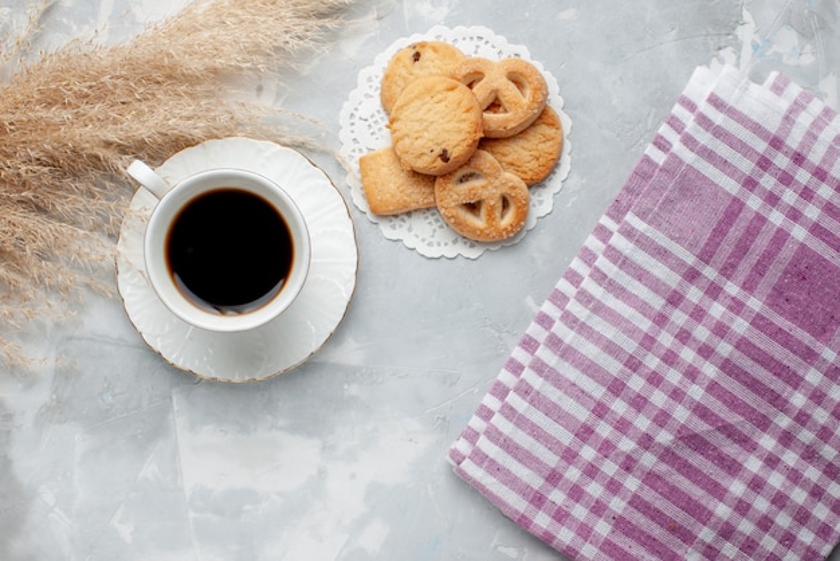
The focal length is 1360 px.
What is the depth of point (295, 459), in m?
0.839
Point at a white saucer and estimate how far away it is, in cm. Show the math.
Position in the image: (294, 321)
Edges: (179, 367), (321, 171)
Apparent span = √((321 − 179)² + (367 − 171)²) = 242 px
Actual span ≈ 14.2 cm
Depth = focal length × actual span / apparent span = 1360 × 14.2 / 242 = 79.8 cm
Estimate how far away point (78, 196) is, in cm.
81.3
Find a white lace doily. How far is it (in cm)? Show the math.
Position in the image: (377, 136)
Edges: (423, 34), (452, 257)
Apparent span = √((452 − 423)² + (257 − 34)²) = 225 px
Actual span ≈ 13.7 cm
Depth = focal length × actual span / apparent span = 1360 × 13.7 / 225 = 82.8 cm
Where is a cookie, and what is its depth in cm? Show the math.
Position in the image: (435, 125)
Edges: (420, 172), (450, 78)
Apparent span = √((450 − 420)² + (172 − 78)²) = 99 px
Actual span ≈ 5.7 cm
Depth = focal length × actual span / apparent span = 1360 × 5.7 / 99 = 78.3 cm
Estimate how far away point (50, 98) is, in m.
0.793
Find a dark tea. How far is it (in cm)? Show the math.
Position in the image: (230, 251)
Edges: (173, 222), (285, 279)
Apparent span = √((285 − 173)² + (279 − 222)²) = 126 px
Actual span ≈ 7.1 cm
Depth = focal length × actual span / apparent span = 1360 × 7.1 / 126 = 76.6 cm
